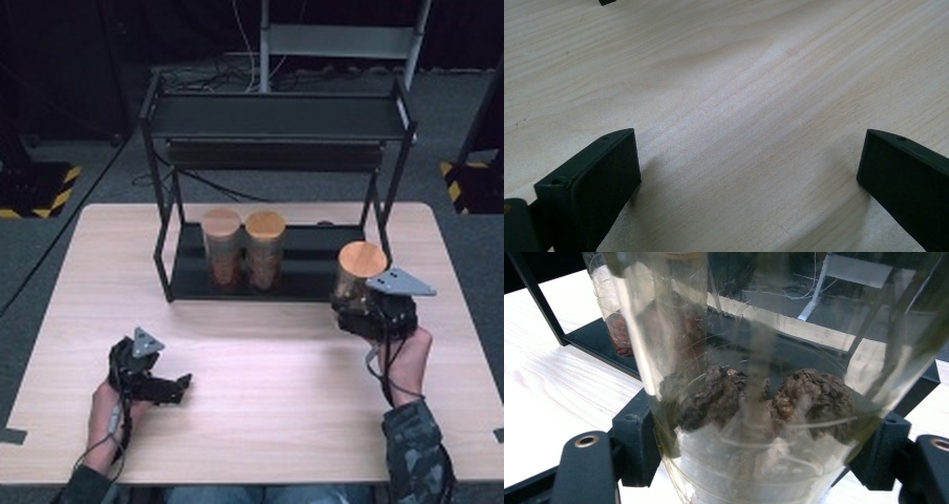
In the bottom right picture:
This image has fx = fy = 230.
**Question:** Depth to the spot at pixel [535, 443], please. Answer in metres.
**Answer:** 0.225m

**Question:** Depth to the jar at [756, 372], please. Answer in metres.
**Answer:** 0.048m

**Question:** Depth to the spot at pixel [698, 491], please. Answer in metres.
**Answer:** 0.075m

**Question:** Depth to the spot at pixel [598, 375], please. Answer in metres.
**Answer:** 0.296m

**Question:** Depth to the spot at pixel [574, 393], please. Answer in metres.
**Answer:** 0.273m

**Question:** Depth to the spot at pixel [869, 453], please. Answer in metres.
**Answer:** 0.072m

